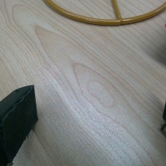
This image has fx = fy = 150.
In this image, the depth of point [25, 116] is roughly 0.074 m.
Taking depth into account, point [118, 110] and point [86, 93] are 0.025 m apart.
distance from point [25, 116] to point [66, 55] is roughly 0.065 m
From the look of it, point [165, 16] is 0.143 m from the camera.
The 3D distance between point [165, 16] and point [18, 120] comes to 0.156 m.
Along the optical axis, point [29, 43] lies beyond point [18, 120] by 0.063 m.
